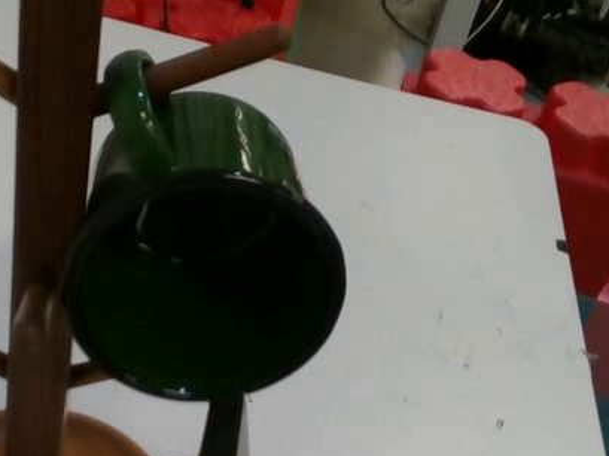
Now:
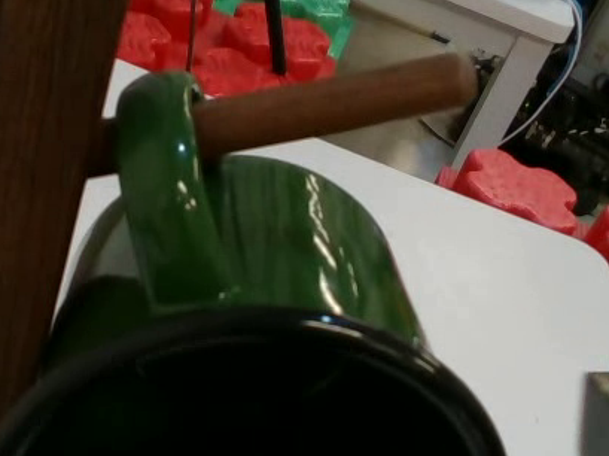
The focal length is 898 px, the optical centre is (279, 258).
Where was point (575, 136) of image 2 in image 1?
[549, 20]
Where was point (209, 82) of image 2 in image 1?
[187, 25]
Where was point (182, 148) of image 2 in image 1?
[140, 94]
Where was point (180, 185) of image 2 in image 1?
[142, 114]
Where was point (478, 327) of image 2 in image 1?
[432, 203]
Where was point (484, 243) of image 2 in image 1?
[436, 134]
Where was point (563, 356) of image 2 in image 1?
[505, 218]
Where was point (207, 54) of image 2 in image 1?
out of view
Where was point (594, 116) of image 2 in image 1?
out of view
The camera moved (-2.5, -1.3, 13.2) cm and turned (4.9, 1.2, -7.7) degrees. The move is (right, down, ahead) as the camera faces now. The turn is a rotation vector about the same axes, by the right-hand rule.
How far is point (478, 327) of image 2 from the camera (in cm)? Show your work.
In image 1: (432, 203)
Lens distortion: small
With the camera's turn undone = (432, 203) rotated by (-4.9, -1.2, 7.7) degrees = (413, 299)
Parallax in x = 413 - 478 = -65 px
Pixels from centre = 413 - 279 = 134 px
Depth = (focal length * move right - pixels from centre * move ahead) / parallax = (898 * (-2.5) - 134 * 13.2) / (-65) = (-2245 - 1768.8) / (-65) = -4013.8 / (-65) = 61.8 cm
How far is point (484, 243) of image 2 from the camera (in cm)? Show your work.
In image 1: (436, 134)
Lens distortion: small
With the camera's turn undone = (436, 134) rotated by (-4.9, -1.2, 7.7) degrees = (426, 232)
Parallax in x = 426 - 484 = -58 px
Pixels from centre = 426 - 279 = 147 px
Depth = (focal length * move right - pixels from centre * move ahead) / parallax = (898 * (-2.5) - 147 * 13.2) / (-58) = (-2245 - 1940.4) / (-58) = -4185.4 / (-58) = 72.2 cm
